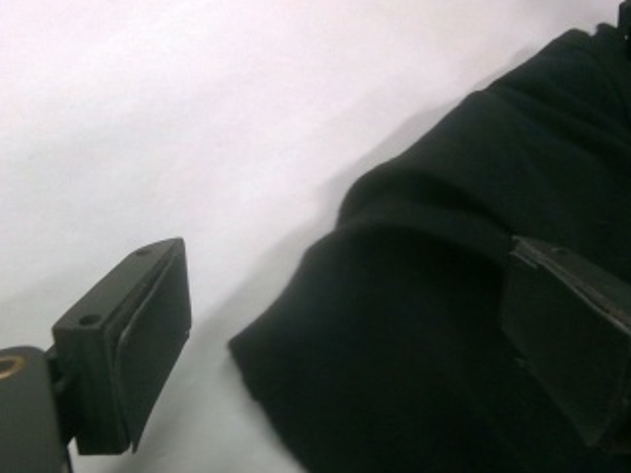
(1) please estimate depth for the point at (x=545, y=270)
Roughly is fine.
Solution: 9 cm.
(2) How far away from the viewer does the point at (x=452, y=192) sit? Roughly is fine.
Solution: 17 cm.
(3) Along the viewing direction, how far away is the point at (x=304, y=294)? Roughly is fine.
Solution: 14 cm.
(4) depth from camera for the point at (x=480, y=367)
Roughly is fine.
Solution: 14 cm.
